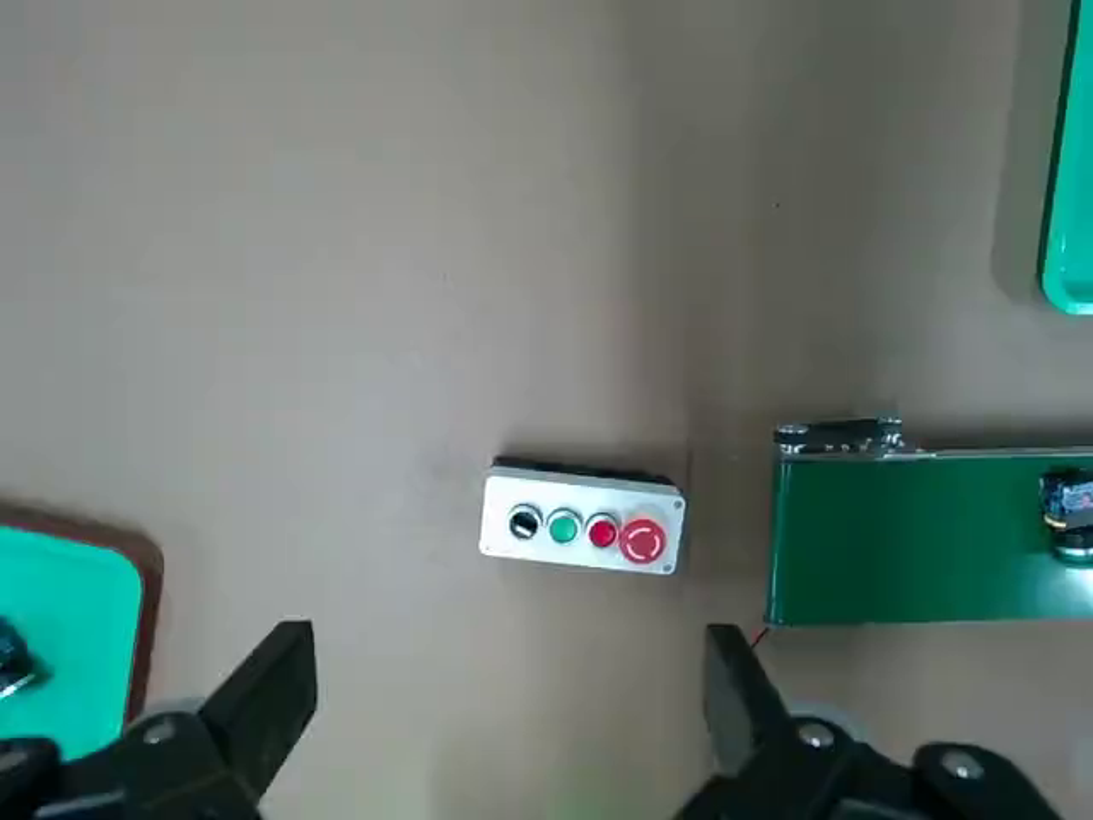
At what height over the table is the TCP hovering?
I'd estimate 0.459 m.

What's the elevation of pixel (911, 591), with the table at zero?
Its height is 0.065 m.

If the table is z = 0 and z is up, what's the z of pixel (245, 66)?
It's 0.000 m up.

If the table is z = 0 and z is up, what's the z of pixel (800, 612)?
It's 0.064 m up.

